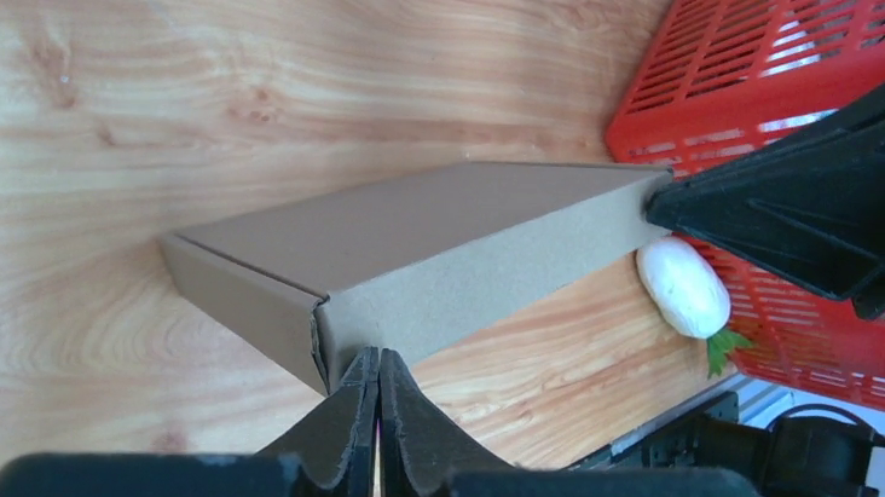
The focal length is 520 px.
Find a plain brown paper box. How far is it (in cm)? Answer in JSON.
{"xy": [395, 263], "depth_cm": 15.8}
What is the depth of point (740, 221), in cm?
21.4
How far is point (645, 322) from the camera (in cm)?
49.2
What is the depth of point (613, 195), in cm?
21.6
